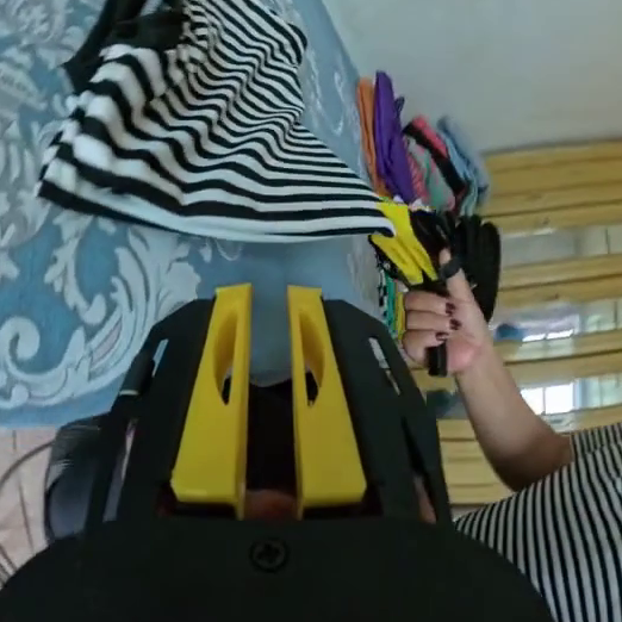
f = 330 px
1. distance camera the surface at 484,62
A) 320.1 cm
B) 128.2 cm
C) 202.6 cm
D) 505.9 cm
B
2. Is it the surface at 167,142 or the surface at 42,359 that's closer to the camera?
A) the surface at 42,359
B) the surface at 167,142
A
3. Is the surface at 51,416 nearer the camera than the surface at 511,173, or is it the reverse?
A) the surface at 51,416
B) the surface at 511,173
A
4. Does the gap between the lens and the surface at 362,11 exceed 50 cm?
A) Yes
B) No
A
5. the depth at the surface at 561,230?
A) 188.6 cm
B) 315.2 cm
C) 526.5 cm
A
6. I need the actual distance from the surface at 561,230 to the surface at 51,416, not the on-screen one.
A) 124.1 cm
B) 85.6 cm
C) 261.0 cm
D) 180.0 cm
C
